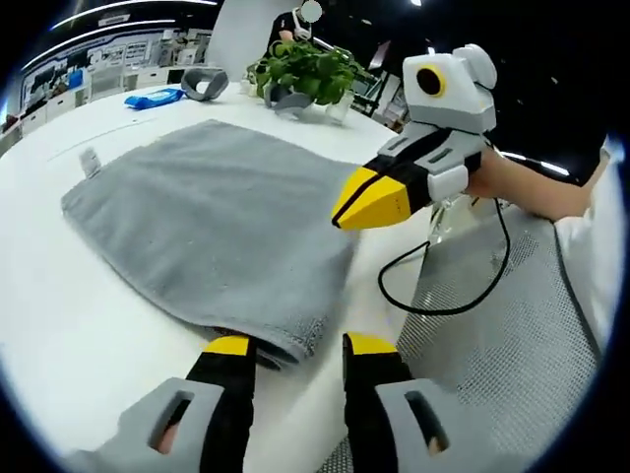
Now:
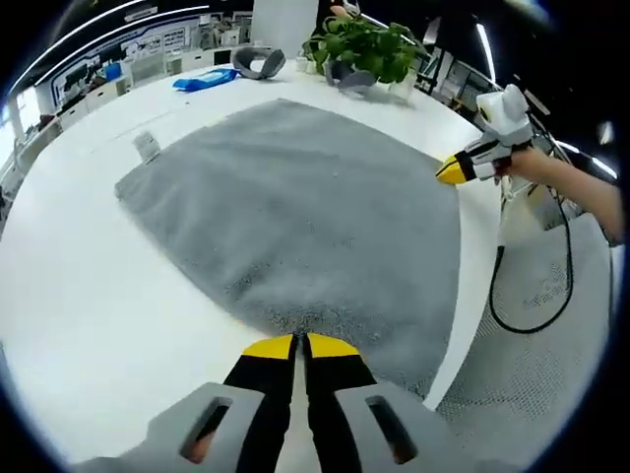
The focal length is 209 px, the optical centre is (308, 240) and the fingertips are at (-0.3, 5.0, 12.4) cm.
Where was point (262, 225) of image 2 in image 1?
[184, 234]
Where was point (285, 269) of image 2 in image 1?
[203, 272]
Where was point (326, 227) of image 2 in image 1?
[240, 234]
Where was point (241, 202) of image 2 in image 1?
[167, 213]
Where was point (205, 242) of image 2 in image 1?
[135, 249]
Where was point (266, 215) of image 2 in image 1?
[189, 225]
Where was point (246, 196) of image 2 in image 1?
[171, 208]
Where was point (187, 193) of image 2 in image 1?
[122, 206]
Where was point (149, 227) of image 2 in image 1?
[89, 235]
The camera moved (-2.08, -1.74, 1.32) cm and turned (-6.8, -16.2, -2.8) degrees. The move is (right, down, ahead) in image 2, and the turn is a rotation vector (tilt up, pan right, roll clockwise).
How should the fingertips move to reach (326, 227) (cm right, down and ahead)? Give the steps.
Same point in image 1: (240, 234)
Lens distortion: too large to triangulate
Depth ~ 17.5 cm
Right of the camera = (x - centre x) * depth / focal length = (326 - 308) * 17.5 / 209 = 1.5 cm
Down from the camera = (y - centre y) * depth / focal length = (227 - 240) * 17.5 / 209 = -1.1 cm
Offset = (right, down, depth) - fingertips = (1.5, -1.1, 17.5) - (-0.3, 5.0, 12.4) = (1.8, -6.1, 5.1) cm
Is that point where the fingertips would close? no
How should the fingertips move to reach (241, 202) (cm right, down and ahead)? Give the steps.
Same point in image 1: (167, 213)
Lens distortion: too large to triangulate
Depth ~ 17.6 cm
Right of the camera ~ -5.9 cm
Down from the camera ~ -3.3 cm
Offset = (right, down, depth) - fingertips = (-5.9, -3.3, 17.6) - (-0.3, 5.0, 12.4) = (-5.6, -8.3, 5.2) cm
Is that point where the fingertips would close? no
